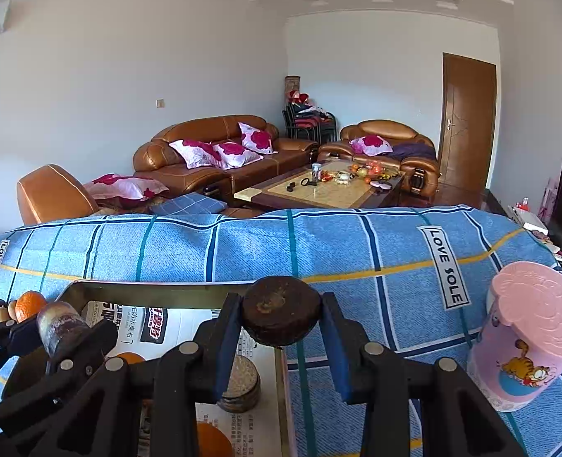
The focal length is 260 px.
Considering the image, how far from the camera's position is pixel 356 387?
6.2cm

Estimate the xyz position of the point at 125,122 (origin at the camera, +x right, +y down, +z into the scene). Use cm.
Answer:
(-150.4, -104.2, 197.6)

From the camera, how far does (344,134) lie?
3489mm

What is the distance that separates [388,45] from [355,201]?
340.8 centimetres

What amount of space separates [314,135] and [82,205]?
129.71 inches

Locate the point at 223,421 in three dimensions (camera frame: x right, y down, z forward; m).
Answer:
(-0.037, 0.126, 0.128)

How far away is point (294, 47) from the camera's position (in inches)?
144.15

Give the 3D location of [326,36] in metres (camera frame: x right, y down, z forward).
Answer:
(0.767, -3.250, 3.341)

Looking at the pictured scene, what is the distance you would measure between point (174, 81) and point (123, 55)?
699 mm

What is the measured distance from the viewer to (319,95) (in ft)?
12.54

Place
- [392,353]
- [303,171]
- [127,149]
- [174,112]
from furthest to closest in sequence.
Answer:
[174,112] → [127,149] → [303,171] → [392,353]

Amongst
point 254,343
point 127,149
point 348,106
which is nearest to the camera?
point 254,343

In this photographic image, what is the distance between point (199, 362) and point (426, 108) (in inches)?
166.48

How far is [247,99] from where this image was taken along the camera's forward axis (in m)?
3.30

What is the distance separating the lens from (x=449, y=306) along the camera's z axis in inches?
7.64

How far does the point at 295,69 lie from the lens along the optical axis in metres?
3.82

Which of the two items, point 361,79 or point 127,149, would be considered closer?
point 127,149

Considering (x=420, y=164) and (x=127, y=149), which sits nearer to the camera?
(x=127, y=149)

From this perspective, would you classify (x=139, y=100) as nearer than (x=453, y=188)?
Yes

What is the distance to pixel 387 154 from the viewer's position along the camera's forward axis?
115.23 inches

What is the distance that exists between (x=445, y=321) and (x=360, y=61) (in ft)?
14.13

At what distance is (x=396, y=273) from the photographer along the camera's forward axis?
0.22 metres

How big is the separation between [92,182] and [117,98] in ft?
3.27
